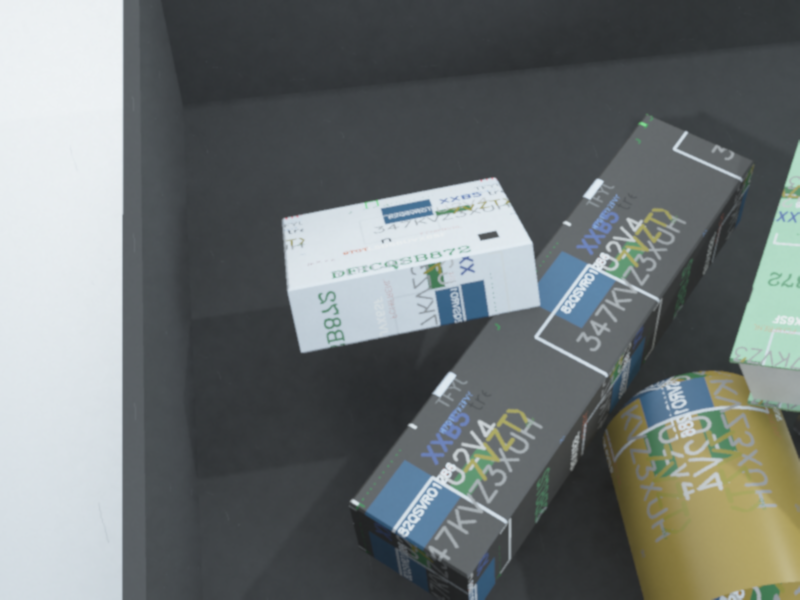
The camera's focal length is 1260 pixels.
Q1. I wonder if the surface at <573, 296> is further away from the camera than the surface at <142, 326>. (yes/no)
A1. yes

Q2. From this vantage point, how far off is the surface at <473, 336>? Report lengths in cm.
A2. 51 centimeters from the camera.

Q3. Does the surface at <688, 93> lie farther from the camera than the surface at <793, 532>? (yes/no)
A3. yes

Q4. Tell me the distance from the viewpoint to the box @ <407, 264>. Report lengths in cm.
A4. The camera is 43 centimeters from the box @ <407, 264>.

Q5. Depth of the surface at <671, 368> from the viewer? Report lengths in cm.
A5. It's roughly 50 centimeters from the lens.

Q6. Camera-to-surface at <681, 256> range? Report lengths in cm.
A6. I'd estimate 45 centimeters.

Q7. Length of the straight line joining the surface at <573, 296> and the box @ <407, 264>? Report lengths in cm.
A7. Straight line: 6 centimeters.

Q8. Can you measure the surface at <688, 93> to the surface at <473, 336>? Report lengths in cm.
A8. They're about 18 centimeters apart.

